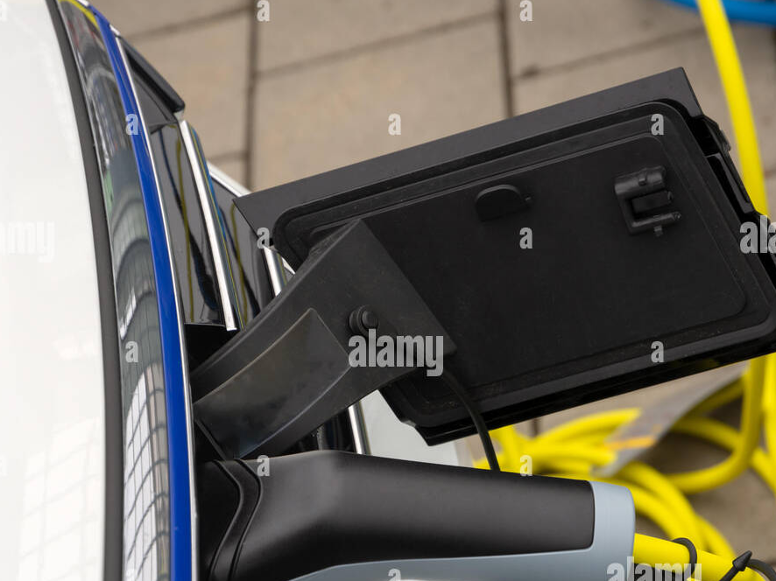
Q: Tell me how wide the plastic latch is. (Unit: cm)
A: Roughly 2.0 cm
Q: So how far away from us is the black plastic cover in this picture, in cm?
A: Roughly 64.1 cm
Q: How far from the camera would you say the charging plug handle is, in cm?
A: Roughly 57.8 cm
Q: Depth reading at the plastic latch, in cm?
A: Roughly 62.4 cm
